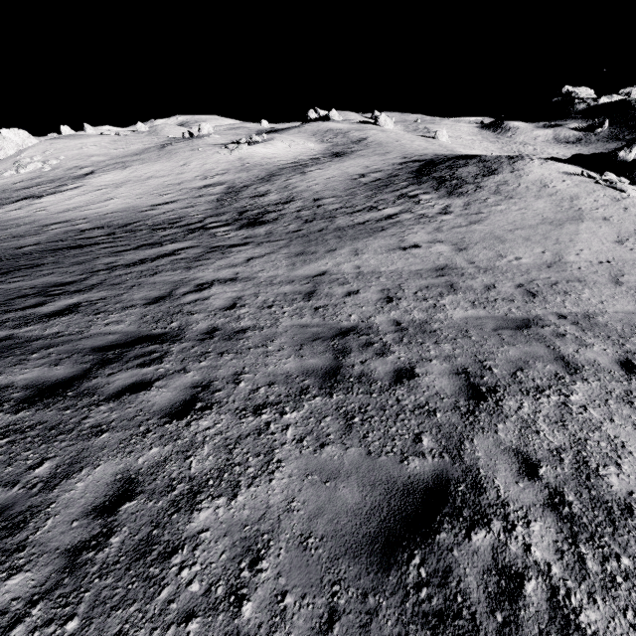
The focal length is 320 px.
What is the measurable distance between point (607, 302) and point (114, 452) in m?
11.3

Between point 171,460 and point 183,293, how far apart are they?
6.37 metres

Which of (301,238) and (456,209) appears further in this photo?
(456,209)

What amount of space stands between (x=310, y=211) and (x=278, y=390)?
55.2 ft

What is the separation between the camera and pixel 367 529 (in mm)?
2748

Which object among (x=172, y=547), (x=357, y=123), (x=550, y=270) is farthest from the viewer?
(x=357, y=123)

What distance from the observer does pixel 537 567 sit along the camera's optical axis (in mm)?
2486

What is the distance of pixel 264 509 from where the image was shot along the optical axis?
2.91 m

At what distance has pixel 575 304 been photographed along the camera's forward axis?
834cm

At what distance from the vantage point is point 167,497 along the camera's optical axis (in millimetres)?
2986

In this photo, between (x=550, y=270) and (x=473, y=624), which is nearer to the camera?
(x=473, y=624)

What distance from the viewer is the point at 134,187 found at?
2903 cm

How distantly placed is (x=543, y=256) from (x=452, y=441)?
433 inches

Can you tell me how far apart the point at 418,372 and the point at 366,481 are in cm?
246

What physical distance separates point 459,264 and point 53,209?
2957 centimetres

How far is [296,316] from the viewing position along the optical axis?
7629 millimetres

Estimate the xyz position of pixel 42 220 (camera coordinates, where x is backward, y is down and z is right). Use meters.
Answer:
(-21.92, -6.75, -19.01)

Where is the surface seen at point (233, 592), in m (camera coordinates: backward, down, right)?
(-2.29, 1.97, -0.61)

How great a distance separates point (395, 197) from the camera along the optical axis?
67.8 feet

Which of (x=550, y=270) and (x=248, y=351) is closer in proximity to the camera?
(x=248, y=351)

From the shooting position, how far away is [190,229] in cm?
1742

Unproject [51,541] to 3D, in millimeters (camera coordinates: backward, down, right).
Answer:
(-2574, 1806, -2160)

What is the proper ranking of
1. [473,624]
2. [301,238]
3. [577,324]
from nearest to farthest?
[473,624] < [577,324] < [301,238]
